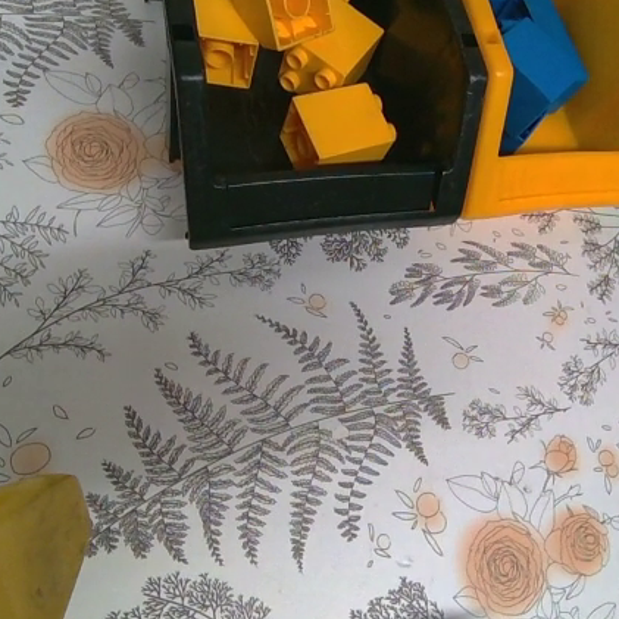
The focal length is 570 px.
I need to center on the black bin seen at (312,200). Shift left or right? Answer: left
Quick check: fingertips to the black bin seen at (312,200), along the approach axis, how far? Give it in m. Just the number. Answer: 0.153
